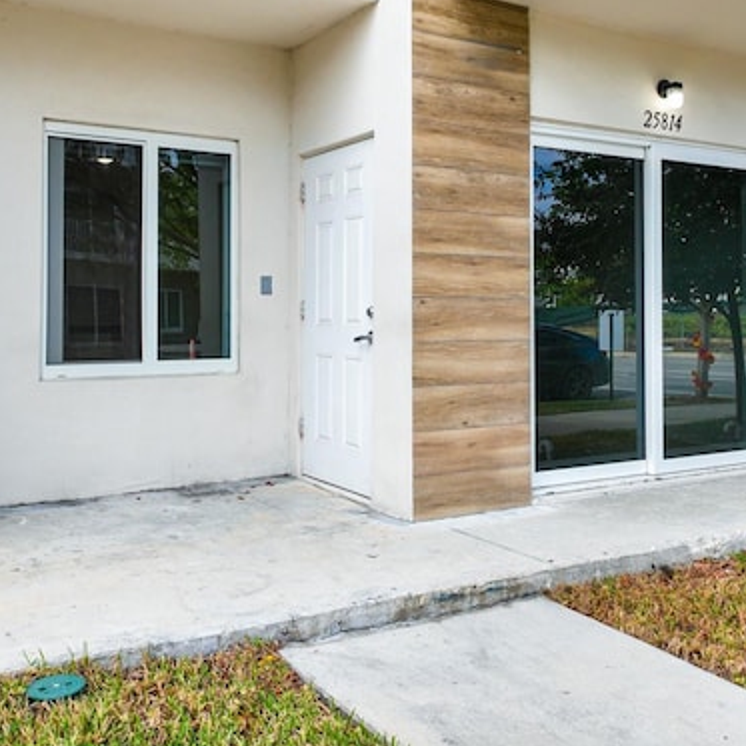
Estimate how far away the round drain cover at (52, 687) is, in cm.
266.5
